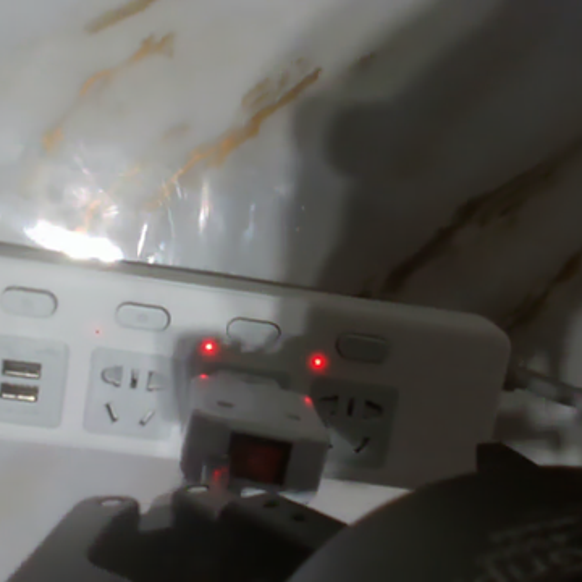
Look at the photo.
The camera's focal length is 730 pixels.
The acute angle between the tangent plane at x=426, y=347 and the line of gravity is 87°.
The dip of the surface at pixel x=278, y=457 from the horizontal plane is 8°.
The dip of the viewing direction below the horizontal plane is 78°.
